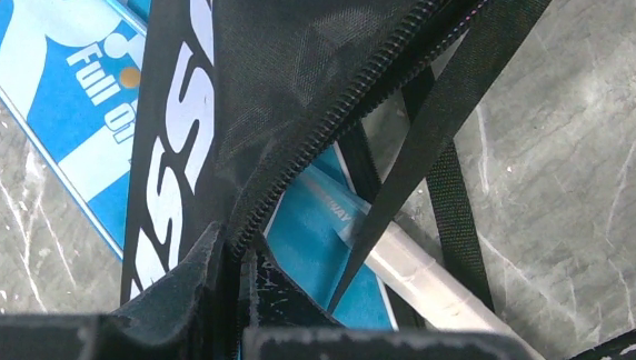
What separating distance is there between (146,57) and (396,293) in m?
0.181

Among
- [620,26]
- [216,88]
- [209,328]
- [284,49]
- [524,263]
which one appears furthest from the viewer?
[524,263]

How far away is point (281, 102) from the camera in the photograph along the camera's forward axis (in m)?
0.125

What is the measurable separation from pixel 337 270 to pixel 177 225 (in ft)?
0.333

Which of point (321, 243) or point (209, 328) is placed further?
point (321, 243)

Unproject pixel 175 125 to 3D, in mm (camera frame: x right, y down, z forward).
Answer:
(-58, -22, 189)

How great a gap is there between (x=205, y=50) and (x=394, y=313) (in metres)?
0.179

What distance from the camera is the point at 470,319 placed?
0.249 m

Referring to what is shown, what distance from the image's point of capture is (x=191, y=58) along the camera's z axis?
17.2 cm

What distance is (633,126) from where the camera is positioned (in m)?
0.249

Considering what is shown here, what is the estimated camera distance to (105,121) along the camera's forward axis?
0.250 metres

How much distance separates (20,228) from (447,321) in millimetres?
260

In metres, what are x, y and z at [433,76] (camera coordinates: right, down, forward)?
(0.057, -0.052, 0.249)

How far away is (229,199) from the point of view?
135 mm

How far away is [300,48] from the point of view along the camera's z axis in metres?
0.121

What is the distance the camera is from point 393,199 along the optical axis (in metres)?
0.251

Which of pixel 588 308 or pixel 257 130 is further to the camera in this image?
pixel 588 308

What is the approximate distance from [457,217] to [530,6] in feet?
0.355

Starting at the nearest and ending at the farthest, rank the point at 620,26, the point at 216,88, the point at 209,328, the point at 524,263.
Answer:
1. the point at 209,328
2. the point at 216,88
3. the point at 620,26
4. the point at 524,263

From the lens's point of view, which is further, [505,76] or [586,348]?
[586,348]

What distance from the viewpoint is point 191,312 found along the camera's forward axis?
0.251 ft

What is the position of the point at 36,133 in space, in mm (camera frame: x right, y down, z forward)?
(-159, -26, 253)

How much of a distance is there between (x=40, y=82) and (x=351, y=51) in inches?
8.33
